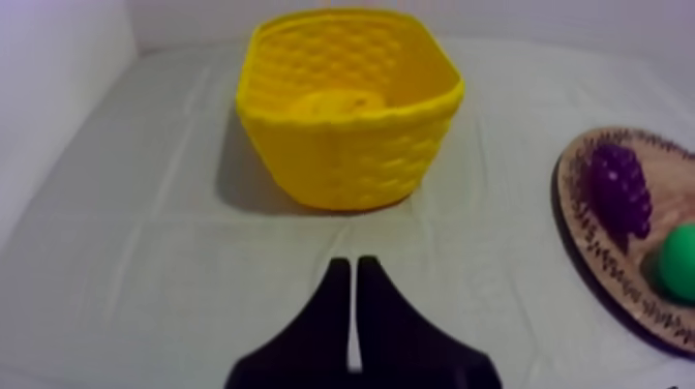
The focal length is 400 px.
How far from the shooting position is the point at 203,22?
0.65 meters

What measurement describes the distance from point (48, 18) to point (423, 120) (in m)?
0.53

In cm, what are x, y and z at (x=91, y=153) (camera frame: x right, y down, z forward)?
(-35.5, -6.1, 47.1)

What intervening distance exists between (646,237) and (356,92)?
0.38 meters

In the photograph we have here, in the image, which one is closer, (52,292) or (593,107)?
(52,292)

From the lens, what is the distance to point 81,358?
0.26m

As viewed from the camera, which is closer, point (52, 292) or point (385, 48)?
point (52, 292)

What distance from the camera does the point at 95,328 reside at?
0.28m

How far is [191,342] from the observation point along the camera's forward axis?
275 millimetres

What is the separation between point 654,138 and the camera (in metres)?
0.43

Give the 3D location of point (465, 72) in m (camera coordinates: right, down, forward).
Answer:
(0.181, -0.190, 0.572)

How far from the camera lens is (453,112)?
12.11 inches

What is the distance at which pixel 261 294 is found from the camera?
0.31m

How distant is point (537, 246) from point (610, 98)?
37.0 cm

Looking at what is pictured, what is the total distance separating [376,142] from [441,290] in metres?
0.12

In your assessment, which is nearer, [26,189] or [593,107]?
[26,189]

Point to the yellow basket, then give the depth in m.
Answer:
(352,155), 0.305 m

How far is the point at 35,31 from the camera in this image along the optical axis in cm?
38.1
